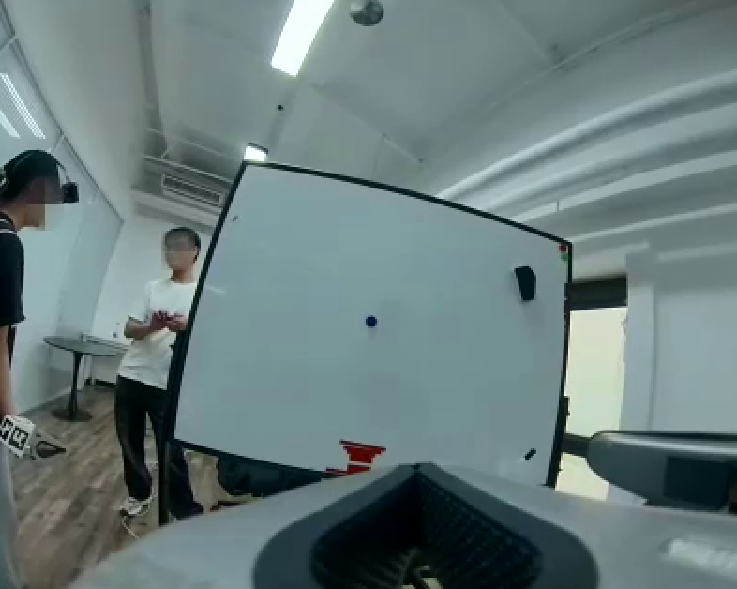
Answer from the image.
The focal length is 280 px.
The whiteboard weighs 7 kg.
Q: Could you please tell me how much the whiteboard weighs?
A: The whiteboard weighs 7 kg.
Q: Depth reading at the point at <376, 436> in centimeters?
A: 74.0
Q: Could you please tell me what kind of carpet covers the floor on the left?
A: It isn't carpet; it looks like wood flooring.
Q: Estimate the true distance between the magnet at <370, 323> and the point at <248, 391>. In centimeters, please.
A: 39.4
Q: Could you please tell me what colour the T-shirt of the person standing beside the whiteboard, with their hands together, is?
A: White
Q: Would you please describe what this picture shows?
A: A large whiteboard stands in a white room with two people to its left, one wearing a dark cap and headgear, and part of a grey and black device in the foreground.
